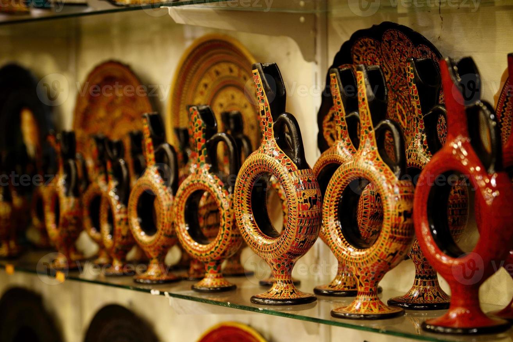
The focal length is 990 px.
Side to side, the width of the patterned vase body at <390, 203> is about 10 cm.
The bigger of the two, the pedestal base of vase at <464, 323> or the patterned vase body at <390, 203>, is the patterned vase body.
